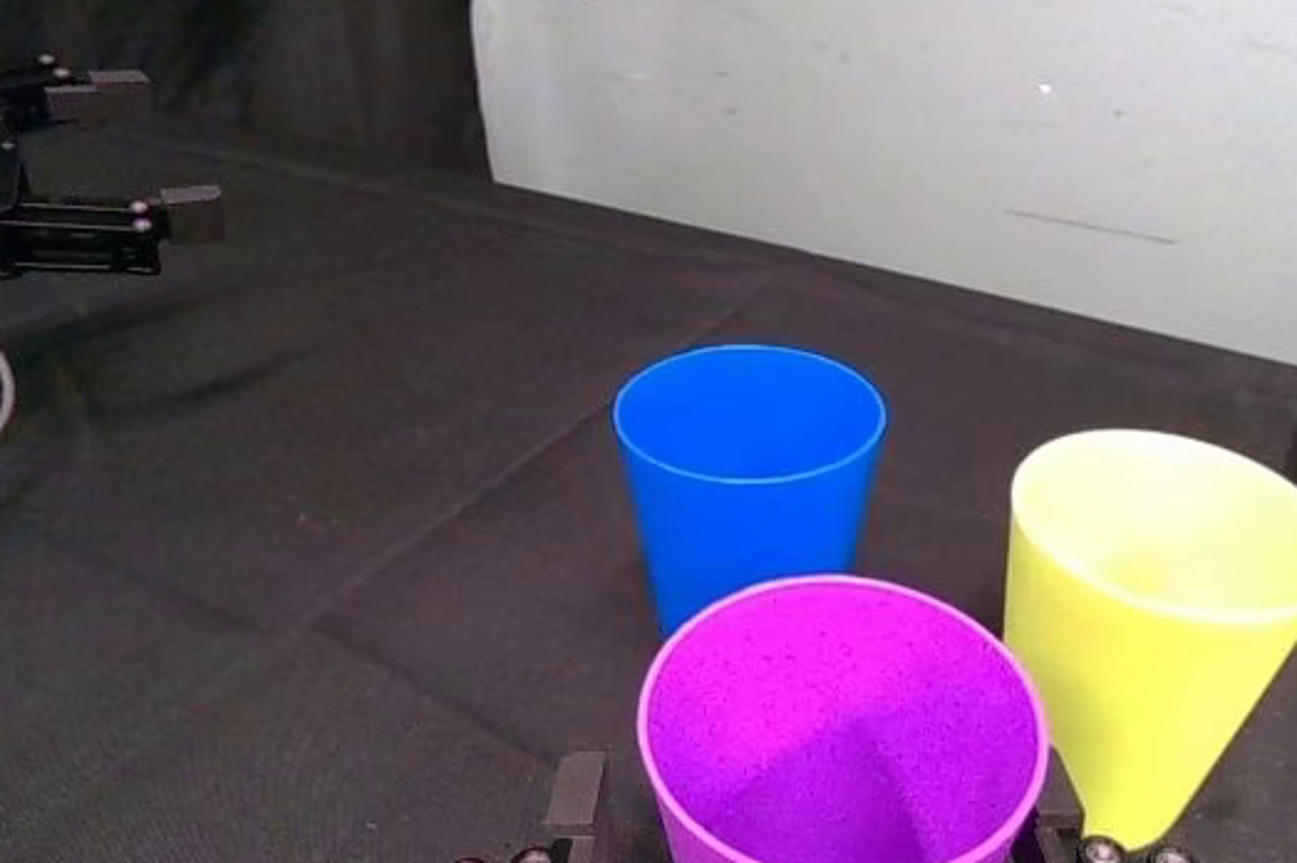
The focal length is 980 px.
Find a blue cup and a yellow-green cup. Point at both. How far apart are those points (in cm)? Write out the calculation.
Blue cup: pixel (750, 440), depth ~ 27.1 cm
Yellow-green cup: pixel (1169, 564), depth ~ 22.9 cm
Gap in the image plane ~ 10.3 cm
Depth gap = 27.1 - 22.9 = 4.2 cm
Straight-line distance = sqrt(gap in the image plane**2 + depth gap**2) = sqrt(10.3**2 + 4.2**2) = 11.1 cm
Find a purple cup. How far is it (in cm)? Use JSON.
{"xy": [844, 747], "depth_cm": 18.8}
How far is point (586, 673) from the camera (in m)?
0.271
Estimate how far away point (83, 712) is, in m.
0.256
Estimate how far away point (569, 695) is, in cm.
26.4
